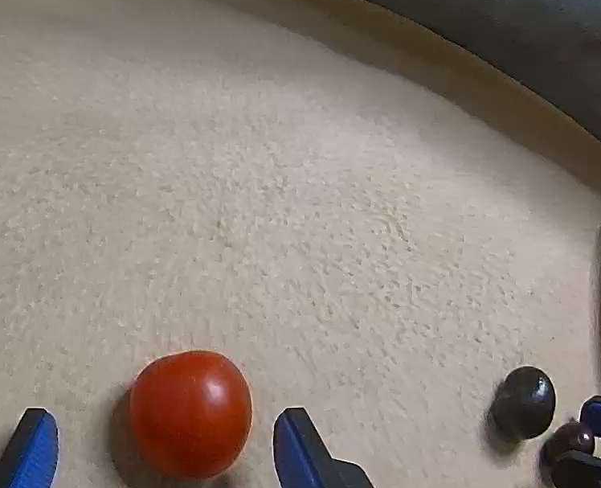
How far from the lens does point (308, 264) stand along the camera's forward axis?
0.544ft

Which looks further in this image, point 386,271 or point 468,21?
point 468,21

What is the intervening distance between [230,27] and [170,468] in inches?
6.85

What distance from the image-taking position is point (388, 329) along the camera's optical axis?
17.0 centimetres

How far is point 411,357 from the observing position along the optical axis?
169mm

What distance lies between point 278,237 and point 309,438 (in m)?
0.080

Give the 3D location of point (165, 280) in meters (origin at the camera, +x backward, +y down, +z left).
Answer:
(-0.141, 0.011, 0.039)

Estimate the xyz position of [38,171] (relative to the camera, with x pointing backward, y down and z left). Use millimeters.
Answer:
(-138, -24, 80)

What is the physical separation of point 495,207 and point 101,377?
0.615 feet

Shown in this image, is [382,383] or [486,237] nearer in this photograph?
[382,383]

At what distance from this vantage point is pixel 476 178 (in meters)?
0.227

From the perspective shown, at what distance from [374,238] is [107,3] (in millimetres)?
143

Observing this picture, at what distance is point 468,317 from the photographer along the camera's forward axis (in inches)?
7.45

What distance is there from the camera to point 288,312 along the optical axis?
0.509ft

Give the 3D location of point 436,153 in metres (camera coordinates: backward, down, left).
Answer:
(-0.220, -0.042, -0.064)

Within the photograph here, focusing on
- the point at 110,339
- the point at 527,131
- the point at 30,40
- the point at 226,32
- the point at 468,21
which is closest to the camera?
the point at 110,339

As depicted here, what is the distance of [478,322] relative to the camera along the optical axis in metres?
0.191

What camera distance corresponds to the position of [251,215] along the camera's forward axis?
164mm

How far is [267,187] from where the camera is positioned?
172mm

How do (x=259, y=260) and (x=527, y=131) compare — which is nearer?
(x=259, y=260)

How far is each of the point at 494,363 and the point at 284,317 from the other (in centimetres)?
9.4

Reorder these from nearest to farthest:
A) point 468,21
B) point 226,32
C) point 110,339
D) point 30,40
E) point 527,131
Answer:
point 110,339, point 30,40, point 226,32, point 468,21, point 527,131

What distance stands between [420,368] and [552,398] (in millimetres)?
59
